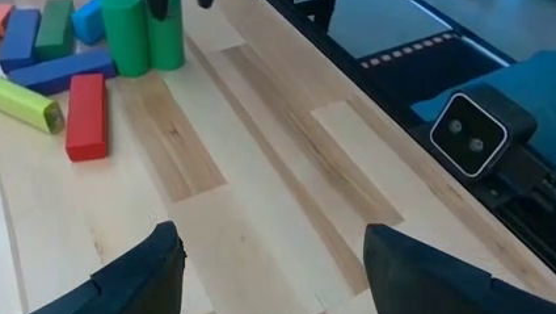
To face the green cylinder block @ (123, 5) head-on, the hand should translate 9.0cm to the left and 6.4cm up.
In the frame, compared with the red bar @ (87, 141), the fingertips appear lower.
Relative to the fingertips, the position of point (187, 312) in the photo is lower.
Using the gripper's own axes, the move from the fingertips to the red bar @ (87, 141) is 10.7cm to the left, 2.0cm down and 17.1cm forward.
